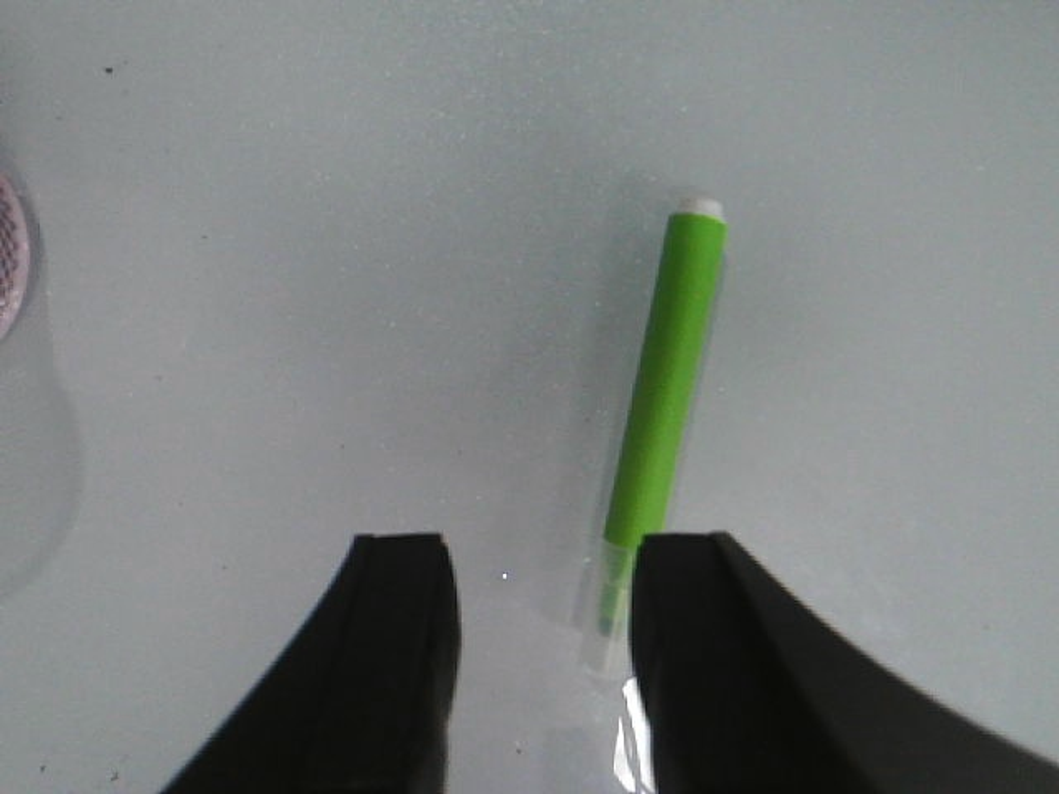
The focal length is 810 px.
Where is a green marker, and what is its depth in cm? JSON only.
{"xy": [689, 272], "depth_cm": 21.7}
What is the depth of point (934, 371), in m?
0.225
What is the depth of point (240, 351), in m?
0.242
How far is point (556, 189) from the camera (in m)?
0.234
